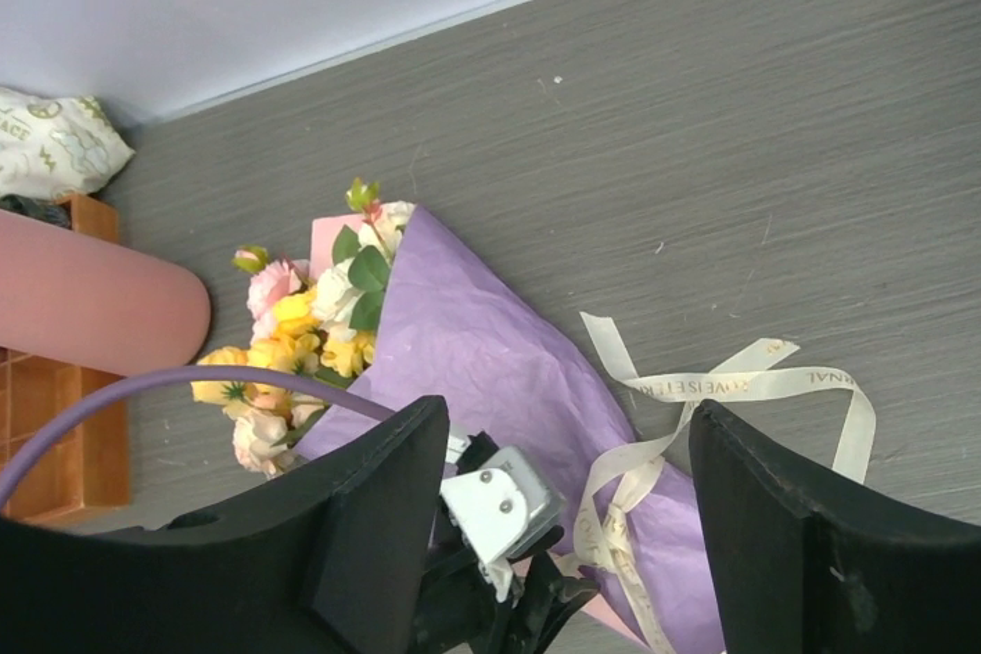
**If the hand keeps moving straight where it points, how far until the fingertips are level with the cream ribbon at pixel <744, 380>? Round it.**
21 centimetres.

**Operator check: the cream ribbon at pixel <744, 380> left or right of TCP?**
Right.

